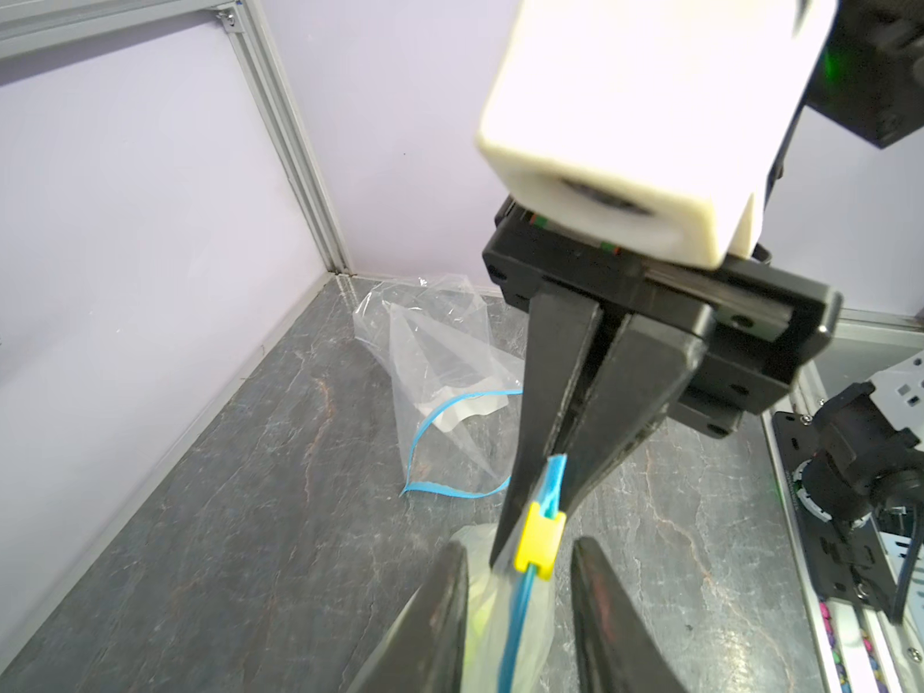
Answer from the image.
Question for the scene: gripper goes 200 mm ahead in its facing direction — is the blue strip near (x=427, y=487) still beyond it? yes
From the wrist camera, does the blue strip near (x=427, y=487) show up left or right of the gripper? left
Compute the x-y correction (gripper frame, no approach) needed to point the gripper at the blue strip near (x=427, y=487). left by 95 mm, down by 250 mm
